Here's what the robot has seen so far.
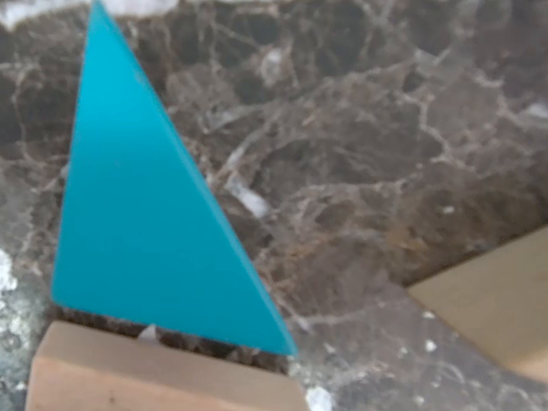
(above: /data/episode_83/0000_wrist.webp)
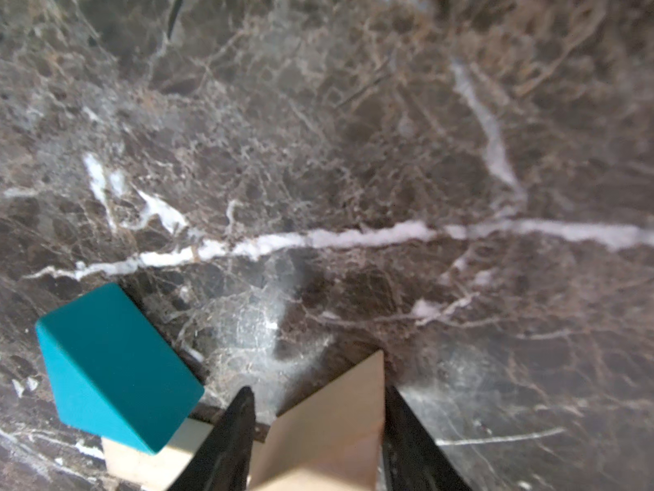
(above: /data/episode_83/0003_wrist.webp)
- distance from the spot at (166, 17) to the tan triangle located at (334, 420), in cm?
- 13 centimeters.
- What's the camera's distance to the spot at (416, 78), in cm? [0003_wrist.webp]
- 8 centimeters.
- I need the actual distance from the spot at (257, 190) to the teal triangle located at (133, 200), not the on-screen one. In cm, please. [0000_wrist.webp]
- 4 centimeters.
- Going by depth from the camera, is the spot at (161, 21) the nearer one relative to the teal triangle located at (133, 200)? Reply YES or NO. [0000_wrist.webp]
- NO.
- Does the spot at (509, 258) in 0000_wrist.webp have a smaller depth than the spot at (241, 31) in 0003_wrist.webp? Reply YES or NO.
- NO.
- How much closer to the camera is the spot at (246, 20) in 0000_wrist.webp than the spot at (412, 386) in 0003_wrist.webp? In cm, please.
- 2 centimeters.
